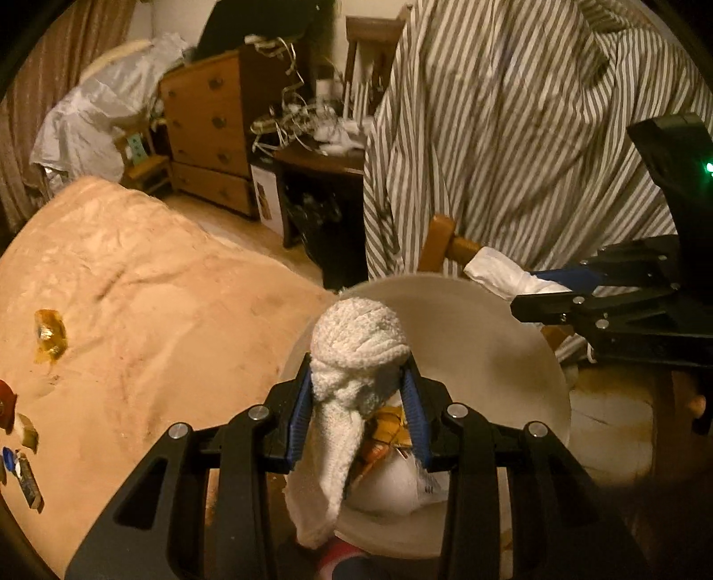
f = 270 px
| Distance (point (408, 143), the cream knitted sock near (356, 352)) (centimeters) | 65.7 |
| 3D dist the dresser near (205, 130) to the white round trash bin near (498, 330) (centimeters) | 138.4 |
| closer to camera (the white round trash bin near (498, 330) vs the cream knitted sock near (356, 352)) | cream knitted sock |
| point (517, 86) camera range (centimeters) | 39.7 |
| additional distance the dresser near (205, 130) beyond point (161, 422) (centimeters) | 79.2 |
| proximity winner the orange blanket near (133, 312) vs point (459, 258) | orange blanket near (133, 312) |
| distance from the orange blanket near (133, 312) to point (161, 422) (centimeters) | 14.3 |
